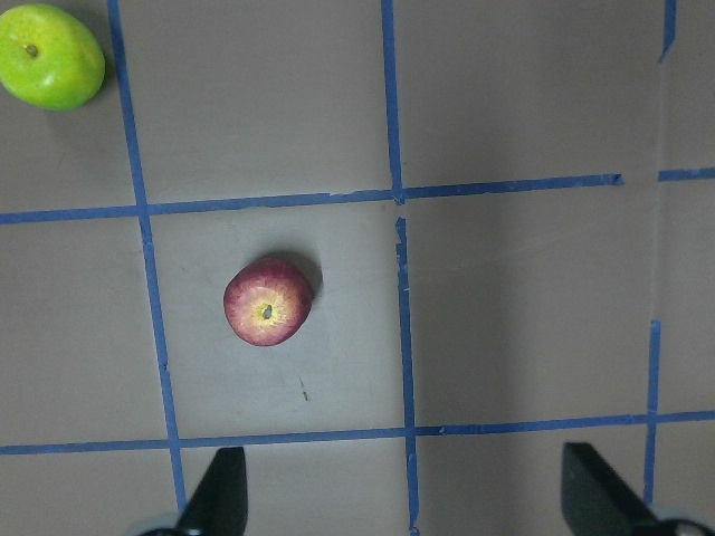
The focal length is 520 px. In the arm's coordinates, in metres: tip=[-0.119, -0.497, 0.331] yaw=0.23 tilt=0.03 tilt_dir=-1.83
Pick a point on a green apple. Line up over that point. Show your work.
Green apple: at (51, 57)
Spot straight below the gripper: (380, 281)
Gap right in the image ≈ -0.259 m
Gap up in the image ≈ 0.194 m
Image right, in the arm's axes = (cos(yaw), sin(yaw)) = (cos(0.23), sin(0.23)) = (0.974, 0.228)
Image up, in the arm's axes = (-sin(yaw), cos(yaw)) = (-0.228, 0.974)
Move = gap right × image right + gap up × image up = -0.259 × (0.974, 0.228) + 0.194 × (-0.228, 0.974) = (-0.296, 0.130) m
Target = tip + move = (-0.119, -0.497) + (-0.296, 0.130) = (-0.415, -0.367) m
Length of the move = √((-0.296)² + 0.130²) = 0.323 m
Already lined up (within 0.02 m)? 0.323 ≥ 0.02, so no
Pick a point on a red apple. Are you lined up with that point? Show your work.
Red apple: at (269, 303)
Spot straight below the gripper: (380, 281)
Gap right in the image ≈ -0.095 m
Gap up in the image ≈ -0.007 m
Image right, in the arm's axes = (cos(yaw), sin(yaw)) = (cos(0.23), sin(0.23)) = (0.974, 0.228)
Image up, in the arm's axes = (-sin(yaw), cos(yaw)) = (-0.228, 0.974)
Move = gap right × image right + gap up × image up = -0.095 × (0.974, 0.228) + (-0.007) × (-0.228, 0.974) = (-0.091, -0.028) m
Target = tip + move = (-0.119, -0.497) + (-0.091, -0.028) = (-0.210, -0.525) m
Length of the move = √((-0.091)² + (-0.028)²) = 0.095 m
Lined up (within 0.02 m)? 0.095 ≥ 0.02, so no
